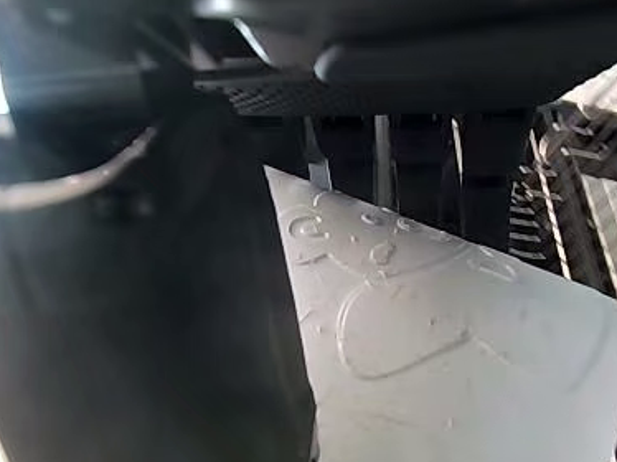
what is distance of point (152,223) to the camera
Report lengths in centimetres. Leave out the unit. 5.6
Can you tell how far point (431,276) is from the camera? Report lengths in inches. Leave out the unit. 3.9
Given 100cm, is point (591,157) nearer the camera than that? yep
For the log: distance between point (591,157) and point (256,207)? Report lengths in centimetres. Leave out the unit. 61.9
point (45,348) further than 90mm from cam nope
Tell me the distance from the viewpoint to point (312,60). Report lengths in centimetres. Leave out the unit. 5.7
